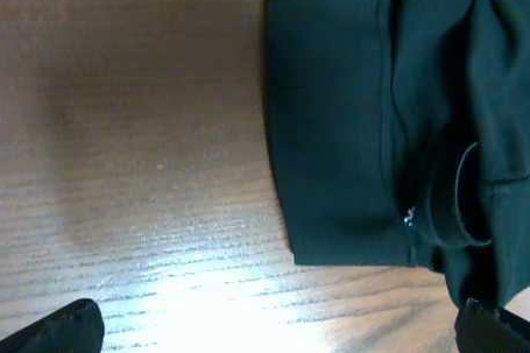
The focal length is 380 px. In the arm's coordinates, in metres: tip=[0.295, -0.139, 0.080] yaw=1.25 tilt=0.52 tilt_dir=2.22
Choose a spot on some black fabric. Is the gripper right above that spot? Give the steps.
Black fabric: pixel (458, 83)
Where the gripper would land: (220, 248)
Gap right in the picture: about 0.126 m
Gap up in the picture: about 0.086 m
Picture right, in the arm's axes = (cos(yaw), sin(yaw)) = (cos(1.25), sin(1.25)) = (0.315, 0.949)
Picture up, in the arm's axes = (-sin(yaw), cos(yaw)) = (-0.949, 0.315)
Move = gap right * picture right + gap up * picture up = 0.126 * (0.315, 0.949) + 0.086 * (-0.949, 0.315) = (-0.042, 0.147) m
Target = tip + move = (0.295, -0.139) + (-0.042, 0.147) = (0.253, 0.008) m
Length of the move = sqrt((-0.042)^2 + 0.147^2) = 0.153 m
Lined up (within 0.02 m)? 0.153 >= 0.02, so no
